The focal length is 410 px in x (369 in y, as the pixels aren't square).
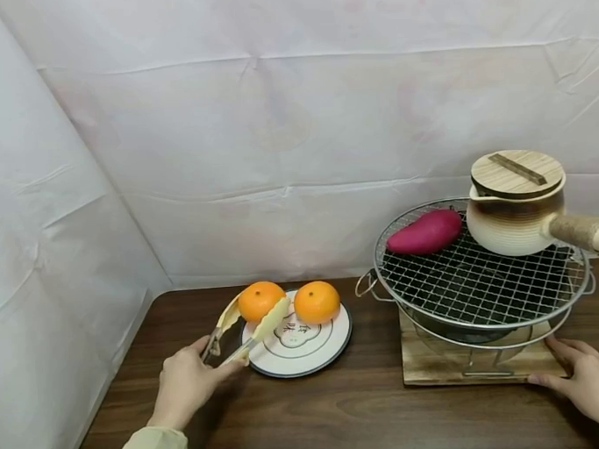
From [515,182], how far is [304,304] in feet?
1.22

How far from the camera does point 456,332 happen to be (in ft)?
1.73

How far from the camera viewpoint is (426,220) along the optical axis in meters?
0.51

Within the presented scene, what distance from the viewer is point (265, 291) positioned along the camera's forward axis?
25.41 inches

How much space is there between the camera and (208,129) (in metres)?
0.54

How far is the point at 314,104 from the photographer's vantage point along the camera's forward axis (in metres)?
0.50

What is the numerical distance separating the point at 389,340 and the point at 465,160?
12.72 inches

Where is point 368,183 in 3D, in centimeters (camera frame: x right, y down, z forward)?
(10.1, -6.7, 59.0)

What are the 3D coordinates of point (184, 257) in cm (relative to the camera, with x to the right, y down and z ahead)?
(-19.8, 6.3, 74.2)

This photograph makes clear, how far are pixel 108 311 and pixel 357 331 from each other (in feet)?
1.25

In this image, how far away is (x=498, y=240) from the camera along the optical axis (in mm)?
468

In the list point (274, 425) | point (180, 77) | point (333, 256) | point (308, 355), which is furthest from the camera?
point (333, 256)

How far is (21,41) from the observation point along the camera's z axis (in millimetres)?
476

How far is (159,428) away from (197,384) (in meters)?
0.07

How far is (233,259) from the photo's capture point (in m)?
0.73

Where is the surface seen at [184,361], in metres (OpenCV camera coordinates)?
(-0.142, 0.190, 0.534)

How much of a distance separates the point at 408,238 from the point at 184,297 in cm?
49.3

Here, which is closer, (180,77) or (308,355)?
(180,77)

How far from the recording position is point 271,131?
1.758 ft

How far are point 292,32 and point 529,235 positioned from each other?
365 mm

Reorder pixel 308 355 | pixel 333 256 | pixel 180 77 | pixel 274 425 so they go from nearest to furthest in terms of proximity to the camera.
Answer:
pixel 180 77, pixel 274 425, pixel 308 355, pixel 333 256

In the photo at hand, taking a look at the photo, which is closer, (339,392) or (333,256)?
(339,392)

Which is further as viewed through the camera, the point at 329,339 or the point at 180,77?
the point at 329,339
